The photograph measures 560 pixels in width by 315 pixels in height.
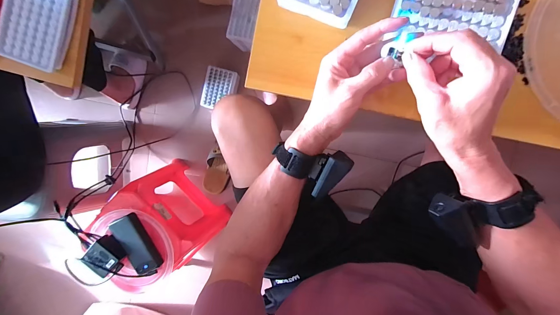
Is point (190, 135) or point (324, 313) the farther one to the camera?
point (190, 135)

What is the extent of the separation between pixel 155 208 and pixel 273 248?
40.8cm

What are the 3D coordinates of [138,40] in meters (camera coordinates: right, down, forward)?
(-0.452, -0.374, 0.807)

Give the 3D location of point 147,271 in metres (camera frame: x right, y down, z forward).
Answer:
(-0.317, 0.272, 0.601)

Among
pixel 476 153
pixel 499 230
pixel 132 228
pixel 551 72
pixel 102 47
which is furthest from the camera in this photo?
pixel 102 47

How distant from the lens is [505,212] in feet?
0.86

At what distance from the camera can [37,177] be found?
0.57 metres

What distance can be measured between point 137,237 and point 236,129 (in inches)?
16.86

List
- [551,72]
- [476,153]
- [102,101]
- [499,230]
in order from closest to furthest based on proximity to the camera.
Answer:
[476,153] < [499,230] < [551,72] < [102,101]

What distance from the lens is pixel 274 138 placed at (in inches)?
15.75

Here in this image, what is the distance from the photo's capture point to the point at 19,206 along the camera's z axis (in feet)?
1.81

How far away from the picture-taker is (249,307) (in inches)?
11.60

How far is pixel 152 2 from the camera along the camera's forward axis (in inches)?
31.49

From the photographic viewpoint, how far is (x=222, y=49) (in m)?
0.81

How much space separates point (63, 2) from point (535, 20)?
0.62 m

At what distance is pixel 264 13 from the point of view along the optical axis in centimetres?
34.3

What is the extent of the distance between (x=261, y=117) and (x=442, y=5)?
0.868ft

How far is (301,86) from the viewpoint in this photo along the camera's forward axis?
361 mm

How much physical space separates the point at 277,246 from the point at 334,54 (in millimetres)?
273

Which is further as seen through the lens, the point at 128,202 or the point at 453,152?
the point at 128,202

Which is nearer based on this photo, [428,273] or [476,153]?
[476,153]

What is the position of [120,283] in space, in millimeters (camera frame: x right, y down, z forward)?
(-386, 305, 609)

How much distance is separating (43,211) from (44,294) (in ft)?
1.71
